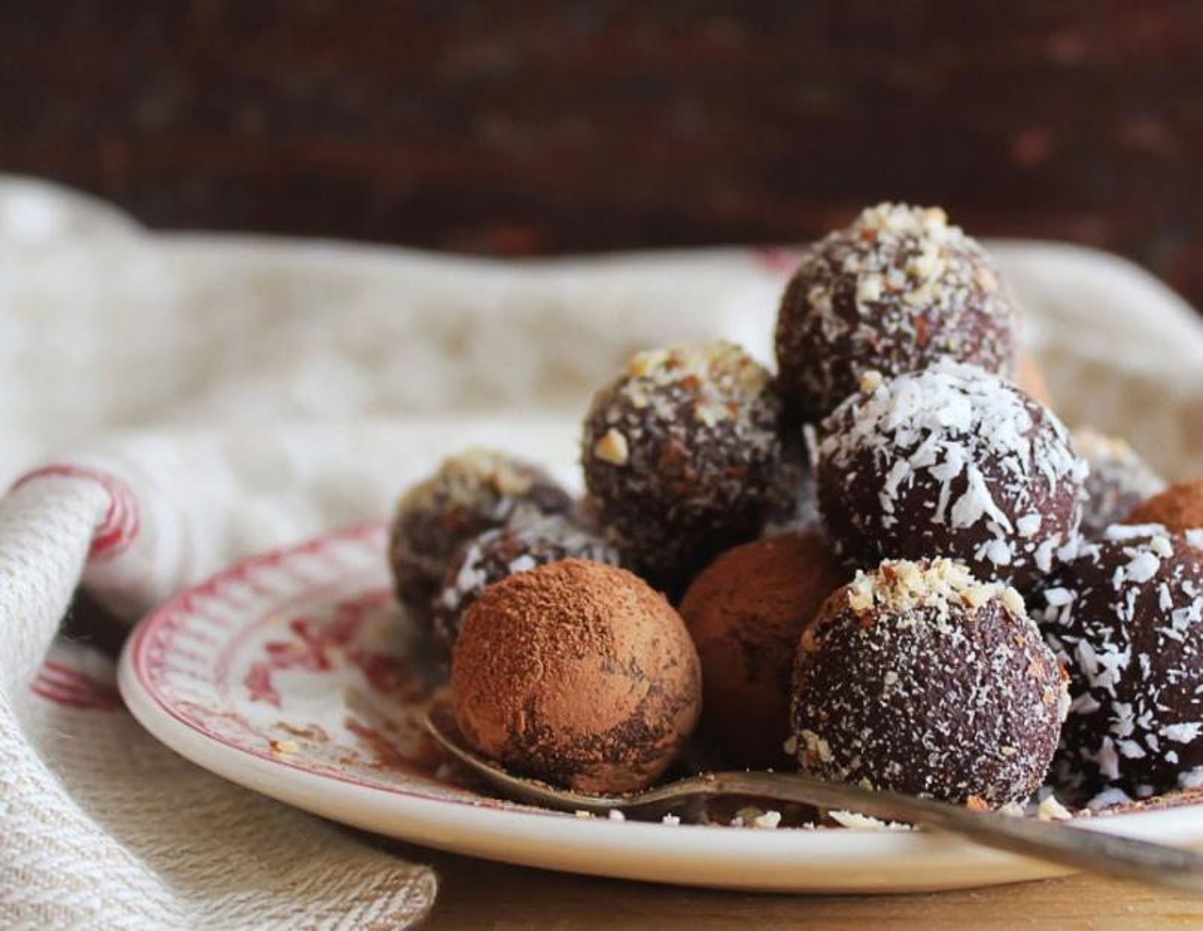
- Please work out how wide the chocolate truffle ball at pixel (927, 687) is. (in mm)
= 31
